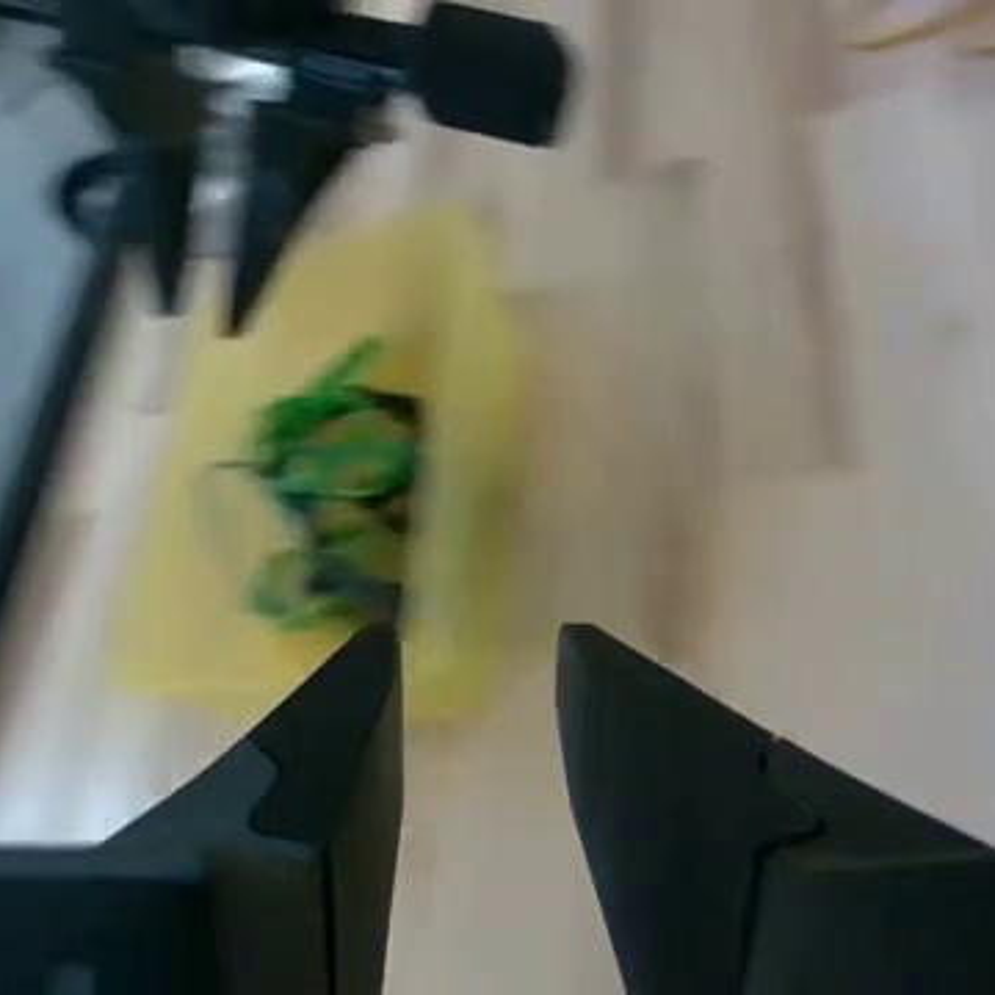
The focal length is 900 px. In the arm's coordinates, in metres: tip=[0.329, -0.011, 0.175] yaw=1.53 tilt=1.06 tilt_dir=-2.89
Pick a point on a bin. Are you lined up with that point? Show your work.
Bin: pixel (310, 474)
Spot straight below the gripper: (745, 926)
Offset right in the picture: about -0.125 m
Offset up in the picture: about 0.174 m
Picture right, in the arm's axes = (cos(yaw), sin(yaw)) = (cos(1.53), sin(1.53)) = (0.041, 0.999)
Picture up, in the arm's axes = (-sin(yaw), cos(yaw)) = (-0.999, 0.041)
Move = offset right * picture right + offset up * picture up = -0.125 * (0.041, 0.999) + 0.174 * (-0.999, 0.041) = (-0.179, -0.118) m
Target = tip + move = (0.329, -0.011) + (-0.179, -0.118) = (0.150, -0.129) m
Distance to move = sqrt((-0.179)^2 + (-0.118)^2) = 0.214 m
Lined up (within 0.02 m)? 0.214 >= 0.02, so no
